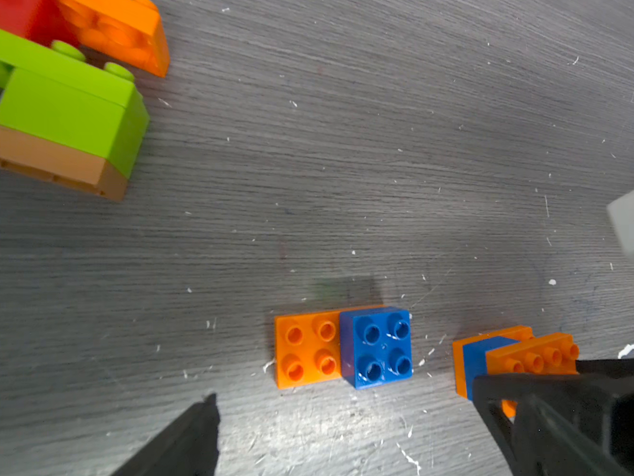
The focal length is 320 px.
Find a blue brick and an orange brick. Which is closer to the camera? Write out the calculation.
Blue brick: at (373, 329), depth ~ 15.2 cm
Orange brick: at (115, 22), depth ~ 12.0 cm
Compare the depths: 12.0 < 15.2
Closer to the camera: orange brick
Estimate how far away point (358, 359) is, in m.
0.149
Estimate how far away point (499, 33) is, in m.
0.250
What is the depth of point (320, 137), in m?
0.181
